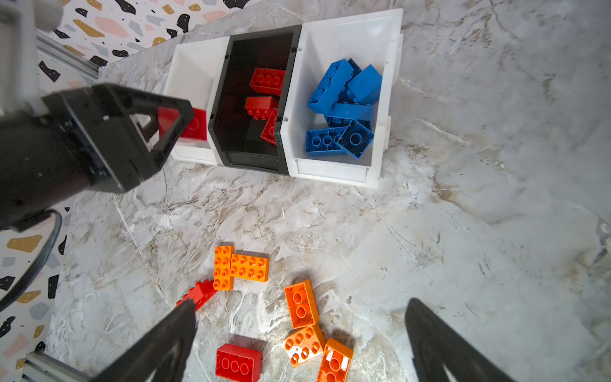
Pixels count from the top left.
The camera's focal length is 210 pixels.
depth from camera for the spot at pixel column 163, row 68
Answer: roughly 51.1 centimetres
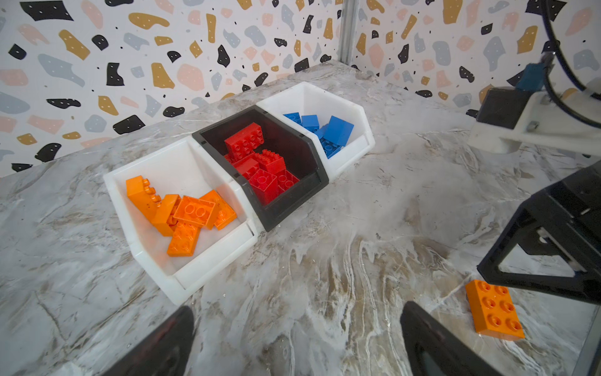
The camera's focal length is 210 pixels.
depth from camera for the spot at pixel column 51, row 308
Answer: roughly 24.8 centimetres
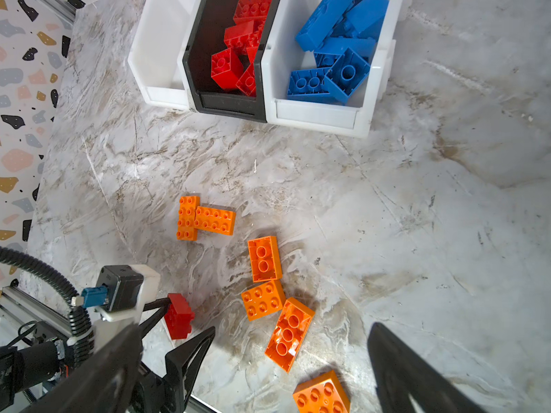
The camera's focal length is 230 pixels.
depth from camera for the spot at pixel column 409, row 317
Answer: roughly 24.1 centimetres
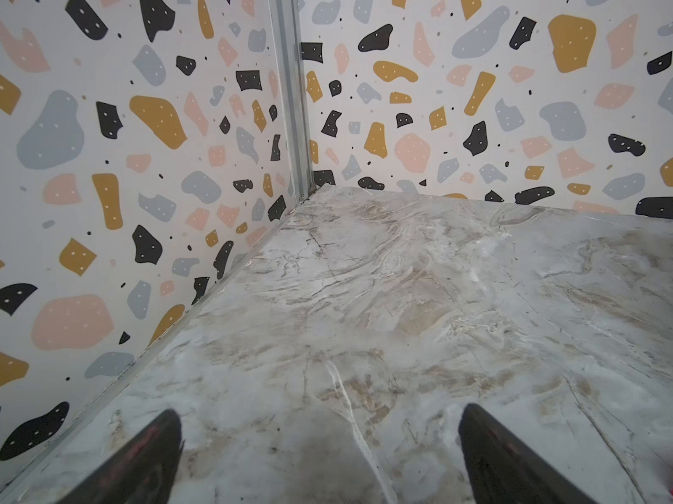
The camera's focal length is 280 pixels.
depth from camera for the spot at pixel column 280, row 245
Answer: roughly 38.4 centimetres
